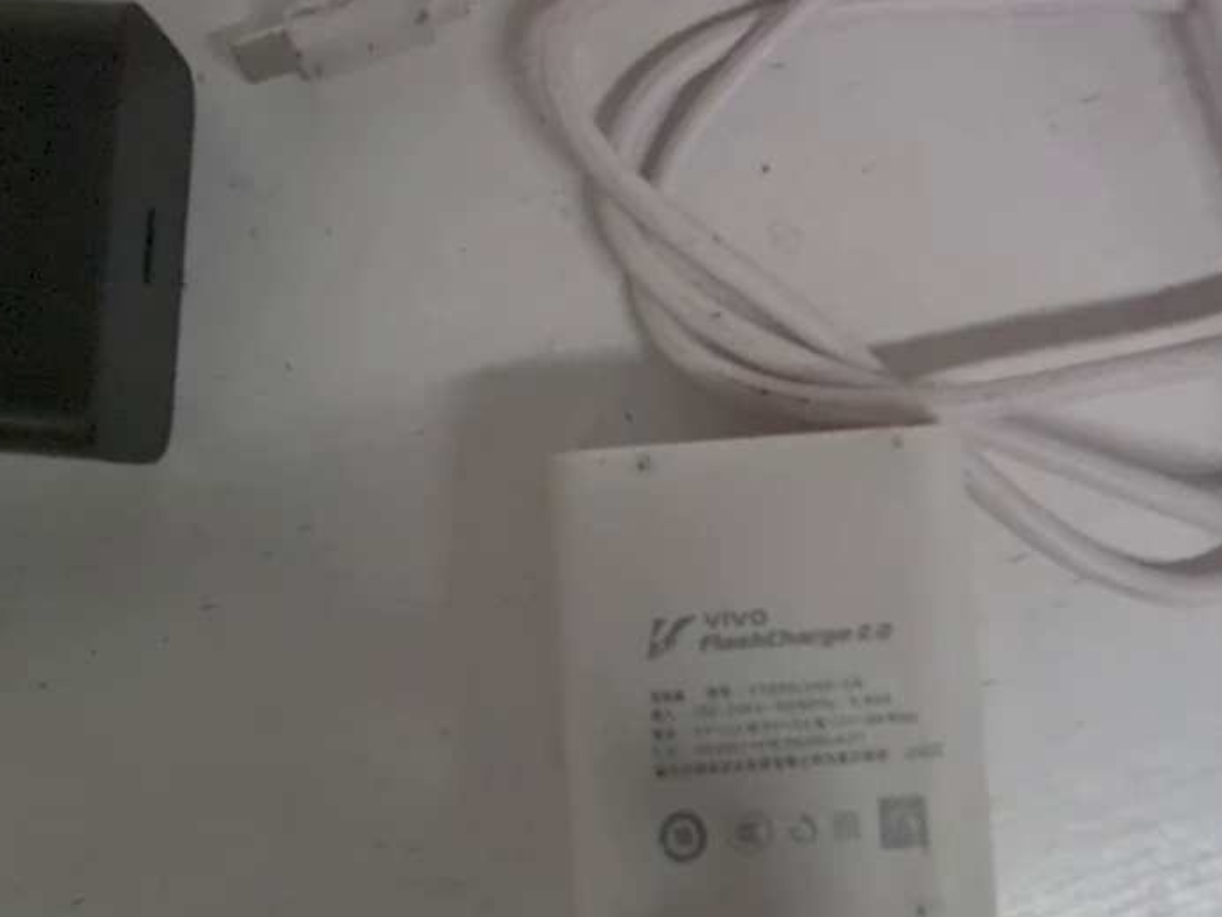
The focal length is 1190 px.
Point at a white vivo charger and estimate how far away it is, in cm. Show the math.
Location: (781, 727)
Opposite edges: (566, 791), (986, 763)
Size in the image = √((986 − 566)² + (791 − 763)²) = 421 px
Real size ≈ 4.5 cm
Depth = focal length × real size / size in the image = 1190 × 4.5 / 421 = 12.7 cm
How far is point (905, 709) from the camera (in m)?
0.13
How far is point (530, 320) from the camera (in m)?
0.15
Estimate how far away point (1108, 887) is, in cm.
15.0
